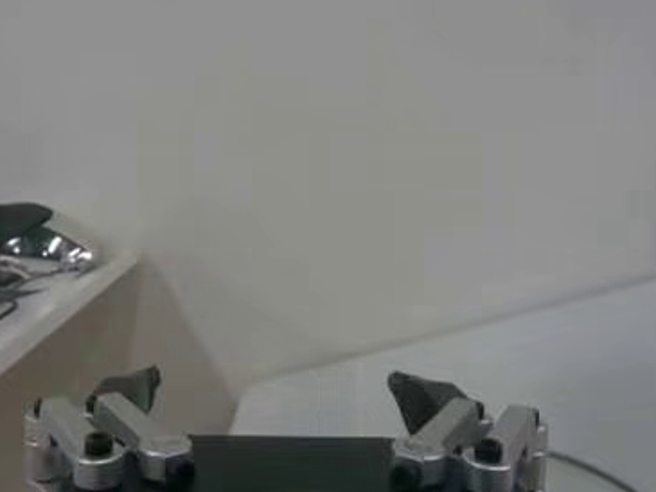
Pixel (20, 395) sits 0.758 meters from the camera.
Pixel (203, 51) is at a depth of 0.645 meters.
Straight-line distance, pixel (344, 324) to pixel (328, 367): 0.055 meters.
